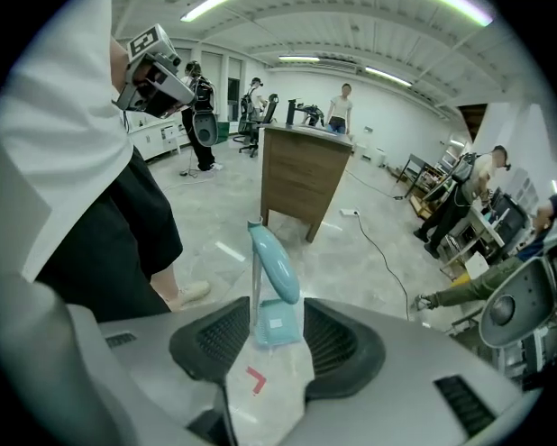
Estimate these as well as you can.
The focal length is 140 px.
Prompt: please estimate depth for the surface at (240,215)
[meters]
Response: 1.197m

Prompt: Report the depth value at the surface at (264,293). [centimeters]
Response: 73.5cm

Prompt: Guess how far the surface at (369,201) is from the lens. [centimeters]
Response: 171.0cm

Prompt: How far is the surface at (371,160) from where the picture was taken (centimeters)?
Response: 351.5cm

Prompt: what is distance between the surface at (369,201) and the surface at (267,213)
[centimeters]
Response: 155.0cm

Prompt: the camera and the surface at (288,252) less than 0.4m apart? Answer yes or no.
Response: No

